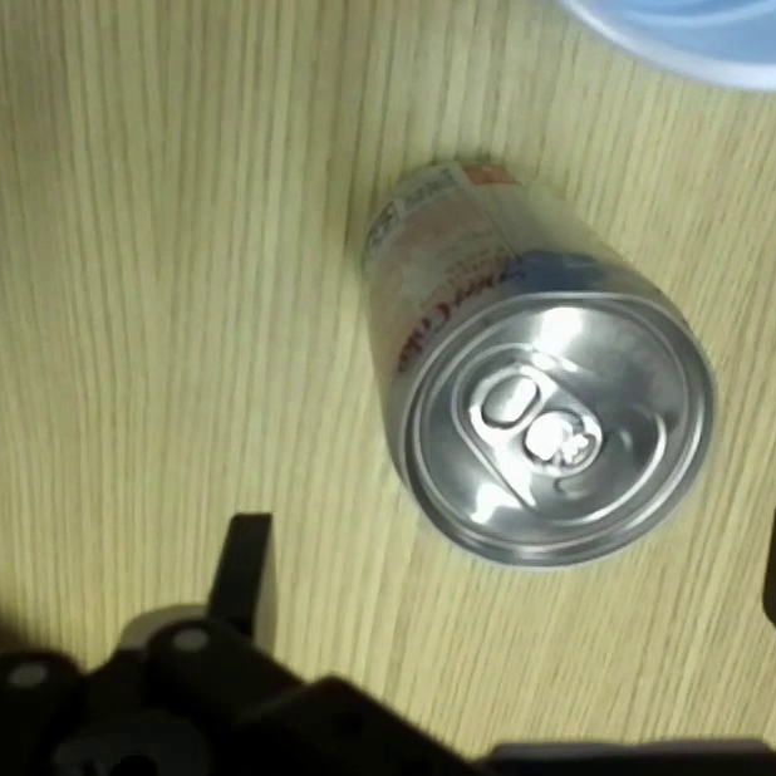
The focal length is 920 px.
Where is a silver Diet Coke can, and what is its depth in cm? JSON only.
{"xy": [544, 401], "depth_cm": 15.1}
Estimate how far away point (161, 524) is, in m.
0.282
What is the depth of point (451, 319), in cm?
15.0
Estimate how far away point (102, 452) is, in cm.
27.0
